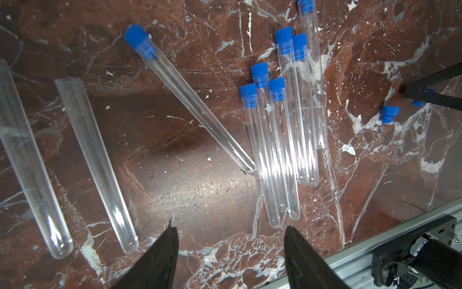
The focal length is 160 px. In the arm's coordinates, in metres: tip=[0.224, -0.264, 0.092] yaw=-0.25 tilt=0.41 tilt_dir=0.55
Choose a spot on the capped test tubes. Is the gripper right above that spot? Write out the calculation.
Capped test tubes: at (282, 140)
Spot straight below the gripper: (208, 180)
Error right in the image ~ 0.084 m
Error up in the image ~ 0.038 m
Image right, in the arm's axes = (cos(yaw), sin(yaw)) = (cos(-0.25), sin(-0.25)) = (0.969, -0.247)
Image up, in the arm's axes = (-sin(yaw), cos(yaw)) = (0.247, 0.969)
Move = error right * image right + error up * image up = 0.084 * (0.969, -0.247) + 0.038 * (0.247, 0.969) = (0.091, 0.016) m
New position = tip + move = (0.224, -0.264) + (0.091, 0.016) = (0.315, -0.248) m
Length of the move = sqrt(0.091**2 + 0.016**2) = 0.092 m
Lined up (within 0.02 m)? 0.092 >= 0.02, so no
